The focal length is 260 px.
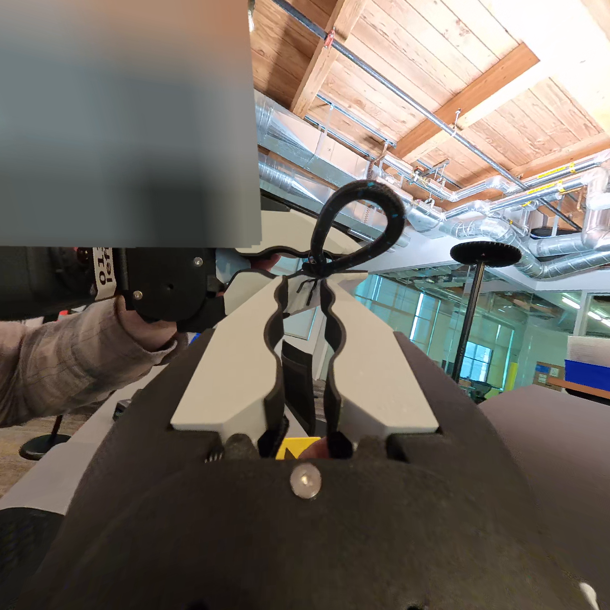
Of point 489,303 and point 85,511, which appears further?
point 489,303

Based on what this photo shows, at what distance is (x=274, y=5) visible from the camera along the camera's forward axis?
6.656 ft

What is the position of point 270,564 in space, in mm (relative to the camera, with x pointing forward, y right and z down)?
(40, -5, 40)

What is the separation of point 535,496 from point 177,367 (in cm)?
46.1

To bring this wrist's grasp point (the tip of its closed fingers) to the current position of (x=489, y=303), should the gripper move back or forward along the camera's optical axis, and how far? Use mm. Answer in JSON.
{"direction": "forward", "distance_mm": 4221}

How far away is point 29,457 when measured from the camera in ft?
4.626

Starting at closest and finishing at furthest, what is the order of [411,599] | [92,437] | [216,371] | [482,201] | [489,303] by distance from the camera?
1. [411,599]
2. [216,371]
3. [92,437]
4. [482,201]
5. [489,303]

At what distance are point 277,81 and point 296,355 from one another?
2915 millimetres

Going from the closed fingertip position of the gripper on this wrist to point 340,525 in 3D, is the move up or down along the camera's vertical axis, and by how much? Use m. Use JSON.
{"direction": "down", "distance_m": 0.053}

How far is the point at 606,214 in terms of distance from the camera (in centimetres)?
226.4

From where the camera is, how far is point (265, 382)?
74 millimetres

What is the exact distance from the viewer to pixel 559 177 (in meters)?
2.349

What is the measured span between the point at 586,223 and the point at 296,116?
289.2 cm

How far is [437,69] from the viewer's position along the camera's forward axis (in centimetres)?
215.1

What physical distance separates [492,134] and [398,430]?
3.597 meters

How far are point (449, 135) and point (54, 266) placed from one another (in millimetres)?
3097

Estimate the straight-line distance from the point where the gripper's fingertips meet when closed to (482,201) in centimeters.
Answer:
342.2

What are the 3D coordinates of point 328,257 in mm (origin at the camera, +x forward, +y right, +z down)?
(158, 15, -29)

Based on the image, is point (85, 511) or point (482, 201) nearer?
point (85, 511)

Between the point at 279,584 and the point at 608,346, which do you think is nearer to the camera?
the point at 279,584

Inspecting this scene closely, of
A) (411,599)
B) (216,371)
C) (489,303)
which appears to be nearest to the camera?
(411,599)

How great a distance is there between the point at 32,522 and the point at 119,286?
1.543 ft

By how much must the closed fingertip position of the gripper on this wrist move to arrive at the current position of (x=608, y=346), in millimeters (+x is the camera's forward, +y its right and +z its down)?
(963, 1324, 197)

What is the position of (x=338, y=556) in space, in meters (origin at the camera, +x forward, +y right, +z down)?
(0.041, 0.005, 0.040)

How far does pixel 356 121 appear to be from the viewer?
9.233 ft

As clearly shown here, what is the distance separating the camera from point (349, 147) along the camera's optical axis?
3.325 m

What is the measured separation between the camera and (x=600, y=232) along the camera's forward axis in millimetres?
2238
